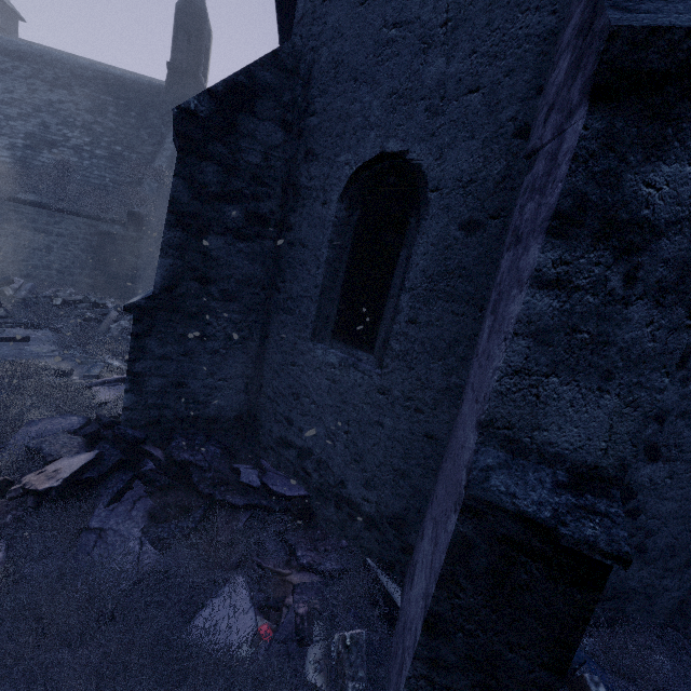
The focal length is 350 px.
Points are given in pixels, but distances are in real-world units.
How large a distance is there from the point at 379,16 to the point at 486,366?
3.33 m

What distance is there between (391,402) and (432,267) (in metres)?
1.23

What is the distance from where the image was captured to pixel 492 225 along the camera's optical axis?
99.4 inches

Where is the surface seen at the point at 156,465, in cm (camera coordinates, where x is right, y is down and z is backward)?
(-200, 127, -364)

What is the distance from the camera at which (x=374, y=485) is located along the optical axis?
129 inches

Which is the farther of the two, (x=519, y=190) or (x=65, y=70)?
(x=65, y=70)

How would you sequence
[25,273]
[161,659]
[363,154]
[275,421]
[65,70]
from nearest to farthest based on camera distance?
[161,659] → [363,154] → [275,421] → [25,273] → [65,70]

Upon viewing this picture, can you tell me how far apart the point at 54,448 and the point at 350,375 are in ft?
10.8

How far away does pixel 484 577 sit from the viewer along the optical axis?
1.59m

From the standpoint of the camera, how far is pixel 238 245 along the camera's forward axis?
3795 millimetres

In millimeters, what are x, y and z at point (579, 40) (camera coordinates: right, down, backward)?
(1134, -1480, -1677)

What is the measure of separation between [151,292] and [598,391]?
3984 mm

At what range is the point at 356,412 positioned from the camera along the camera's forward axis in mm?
3396

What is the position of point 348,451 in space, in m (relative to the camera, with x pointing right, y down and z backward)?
(0.03, 1.07, -3.48)

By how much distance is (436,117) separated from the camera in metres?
2.78

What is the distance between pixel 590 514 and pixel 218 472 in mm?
3344

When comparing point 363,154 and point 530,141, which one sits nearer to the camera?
point 530,141

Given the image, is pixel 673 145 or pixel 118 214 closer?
pixel 673 145

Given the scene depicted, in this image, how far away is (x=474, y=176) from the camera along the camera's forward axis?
2602mm

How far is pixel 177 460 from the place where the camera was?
11.4 ft

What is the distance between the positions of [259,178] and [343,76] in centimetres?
128

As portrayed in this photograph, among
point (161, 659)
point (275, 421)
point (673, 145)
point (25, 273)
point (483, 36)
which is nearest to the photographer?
point (673, 145)

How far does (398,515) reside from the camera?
3.12 meters
